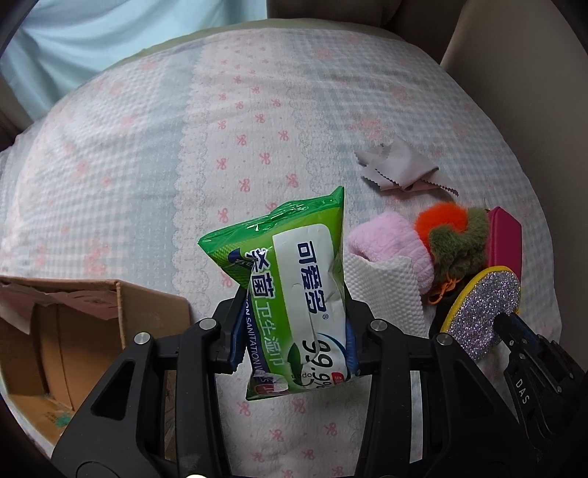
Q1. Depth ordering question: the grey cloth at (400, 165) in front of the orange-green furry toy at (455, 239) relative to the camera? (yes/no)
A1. no

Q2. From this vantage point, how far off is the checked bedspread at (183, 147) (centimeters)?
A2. 24.1 cm

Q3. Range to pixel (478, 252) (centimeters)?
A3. 15.1 cm

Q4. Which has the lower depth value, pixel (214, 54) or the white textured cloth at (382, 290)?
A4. the white textured cloth at (382, 290)

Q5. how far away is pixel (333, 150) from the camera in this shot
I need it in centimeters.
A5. 24.0 cm

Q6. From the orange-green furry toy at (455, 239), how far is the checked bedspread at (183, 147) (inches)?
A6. 11.8 in

